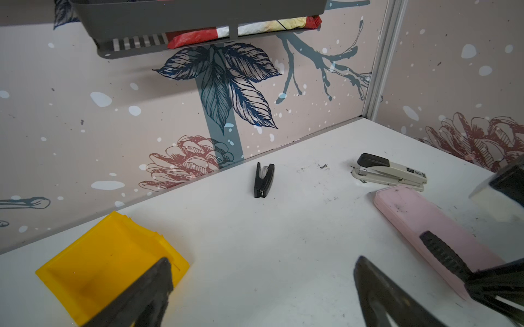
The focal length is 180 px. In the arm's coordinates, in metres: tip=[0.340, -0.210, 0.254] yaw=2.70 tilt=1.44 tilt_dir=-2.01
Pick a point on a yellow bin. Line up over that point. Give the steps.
Yellow bin: pixel (91, 271)
Where the gripper would land: below the image
Offset right in the image ≈ -0.322 m
Offset up in the image ≈ 0.126 m
Image right, in the arm's axes = (cos(yaw), sin(yaw)) = (cos(2.70), sin(2.70)) = (-0.904, 0.427)
Image up, in the arm's axes = (-sin(yaw), cos(yaw)) = (-0.427, -0.904)
Move = offset right * image right + offset up * image up = -0.322 * (-0.904, 0.427) + 0.126 * (-0.427, -0.904) = (0.237, -0.251) m
New position = tip + move = (0.340, -0.210) + (0.237, -0.251) = (0.577, -0.461) m
Length of the move = sqrt(0.237^2 + (-0.251)^2) = 0.345 m
Lined up already (within 0.02 m)? 0.345 >= 0.02, so no
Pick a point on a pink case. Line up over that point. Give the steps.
Pink case: pixel (413, 215)
Where the gripper would land: below the image
Offset right in the image ≈ 0.281 m
Offset up in the image ≈ 0.183 m
Image right, in the arm's axes = (cos(yaw), sin(yaw)) = (cos(2.70), sin(2.70)) = (-0.904, 0.427)
Image up, in the arm's axes = (-sin(yaw), cos(yaw)) = (-0.427, -0.904)
Move = offset right * image right + offset up * image up = 0.281 * (-0.904, 0.427) + 0.183 * (-0.427, -0.904) = (-0.332, -0.045) m
New position = tip + move = (0.340, -0.210) + (-0.332, -0.045) = (0.008, -0.255) m
Length of the move = sqrt((-0.332)^2 + (-0.045)^2) = 0.335 m
Lined up already (within 0.02 m)? 0.335 >= 0.02, so no
